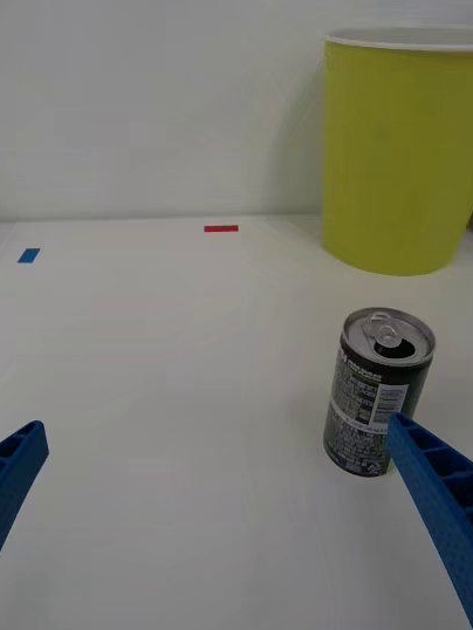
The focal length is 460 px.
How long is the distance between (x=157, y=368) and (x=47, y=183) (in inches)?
14.19

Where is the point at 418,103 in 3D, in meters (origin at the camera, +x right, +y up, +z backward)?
(0.157, 0.183, -0.394)

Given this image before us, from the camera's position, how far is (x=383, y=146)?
1.416 feet

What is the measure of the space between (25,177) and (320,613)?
59.1 cm

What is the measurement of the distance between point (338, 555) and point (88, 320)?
30.5cm

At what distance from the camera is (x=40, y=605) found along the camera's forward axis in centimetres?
23.4

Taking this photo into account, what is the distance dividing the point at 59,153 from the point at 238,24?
0.894ft

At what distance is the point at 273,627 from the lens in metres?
0.228

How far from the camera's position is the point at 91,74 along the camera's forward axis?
527 mm

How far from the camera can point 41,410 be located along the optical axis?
351mm

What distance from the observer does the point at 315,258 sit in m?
0.549

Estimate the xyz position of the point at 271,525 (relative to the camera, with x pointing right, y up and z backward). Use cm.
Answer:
(2.0, -12.3, -27.4)

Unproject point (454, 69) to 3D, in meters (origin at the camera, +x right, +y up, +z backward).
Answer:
(0.178, 0.200, -0.370)

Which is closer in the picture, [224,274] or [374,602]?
[374,602]

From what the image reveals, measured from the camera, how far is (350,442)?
294 mm

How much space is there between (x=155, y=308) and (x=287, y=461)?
8.60 inches

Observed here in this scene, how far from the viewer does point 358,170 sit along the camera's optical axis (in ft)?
1.517

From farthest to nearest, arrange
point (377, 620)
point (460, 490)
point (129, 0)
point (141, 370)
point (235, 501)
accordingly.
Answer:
point (129, 0), point (141, 370), point (235, 501), point (377, 620), point (460, 490)

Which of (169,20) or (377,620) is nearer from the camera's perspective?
(377,620)

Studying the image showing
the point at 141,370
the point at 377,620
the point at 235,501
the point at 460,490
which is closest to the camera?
the point at 460,490

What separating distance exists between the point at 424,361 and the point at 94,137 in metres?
0.495

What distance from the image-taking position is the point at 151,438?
1.079 feet

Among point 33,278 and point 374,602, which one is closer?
point 374,602
